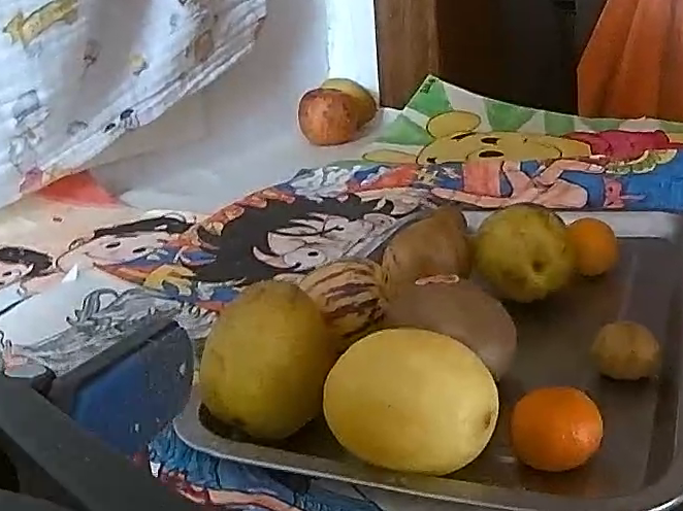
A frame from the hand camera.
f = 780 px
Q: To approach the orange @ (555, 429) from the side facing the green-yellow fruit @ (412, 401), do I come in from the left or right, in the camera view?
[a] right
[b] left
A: [b] left
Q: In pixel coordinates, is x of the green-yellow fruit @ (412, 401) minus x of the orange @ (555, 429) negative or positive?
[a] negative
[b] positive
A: [a] negative
